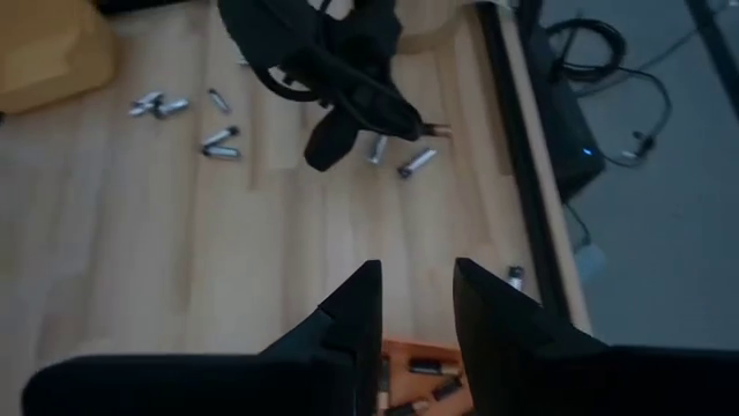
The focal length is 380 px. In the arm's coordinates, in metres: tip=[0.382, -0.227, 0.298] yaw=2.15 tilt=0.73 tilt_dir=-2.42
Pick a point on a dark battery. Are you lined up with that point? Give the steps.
Dark battery: pixel (450, 386)
Where the gripper would land if lowered vertically: (420, 328)
Offset right in the image ≈ 0.027 m
Offset up in the image ≈ -0.054 m
Image right, in the arm's axes = (cos(yaw), sin(yaw)) = (cos(2.15), sin(2.15)) = (-0.547, 0.837)
Image up, in the arm's axes = (-sin(yaw), cos(yaw)) = (-0.837, -0.547)
Move = offset right × image right + offset up × image up = 0.027 × (-0.547, 0.837) + (-0.054) × (-0.837, -0.547) = (0.030, 0.052) m
Target = tip + move = (0.382, -0.227) + (0.030, 0.052) = (0.412, -0.175) m
Length of the move = √(0.030² + 0.052²) = 0.060 m
Lined up (within 0.02 m)? 0.060 ≥ 0.02, so no
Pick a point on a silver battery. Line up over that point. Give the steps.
Silver battery: pixel (422, 160)
Where the gripper would land if lowered vertically: (420, 328)
Offset right in the image ≈ 0.009 m
Offset up in the image ≈ 0.190 m
Image right, in the arm's axes = (cos(yaw), sin(yaw)) = (cos(2.15), sin(2.15)) = (-0.547, 0.837)
Image up, in the arm's axes = (-sin(yaw), cos(yaw)) = (-0.837, -0.547)
Move = offset right × image right + offset up × image up = 0.009 × (-0.547, 0.837) + 0.190 × (-0.837, -0.547) = (-0.164, -0.096) m
Target = tip + move = (0.382, -0.227) + (-0.164, -0.096) = (0.218, -0.323) m
Length of the move = √((-0.164)² + (-0.096)²) = 0.190 m
Already lined up (within 0.02 m)? 0.190 ≥ 0.02, so no
